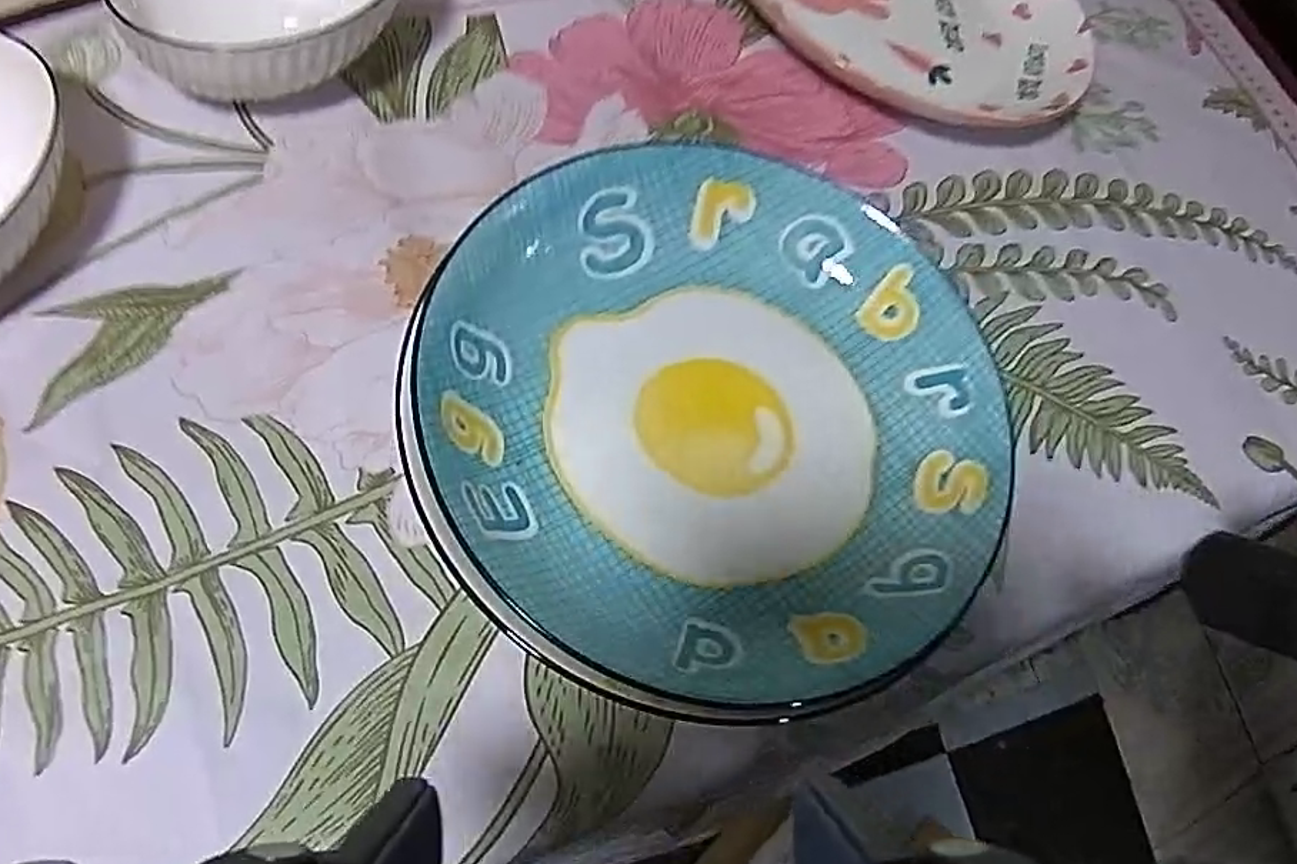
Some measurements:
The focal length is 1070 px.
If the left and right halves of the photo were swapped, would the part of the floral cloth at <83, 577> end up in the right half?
Yes.

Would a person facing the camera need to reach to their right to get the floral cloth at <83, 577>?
Yes.

